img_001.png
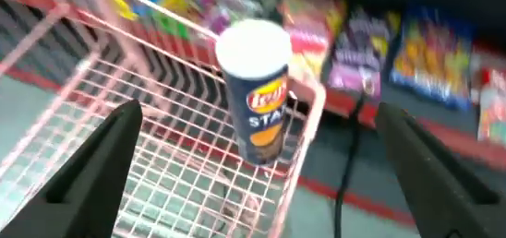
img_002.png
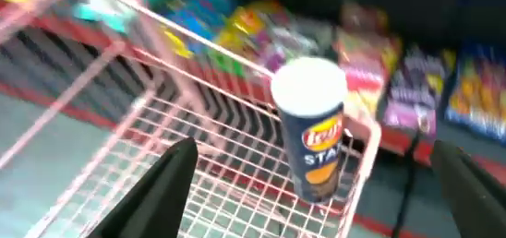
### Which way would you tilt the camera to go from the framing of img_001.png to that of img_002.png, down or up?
Up

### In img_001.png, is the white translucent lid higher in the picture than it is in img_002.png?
Yes

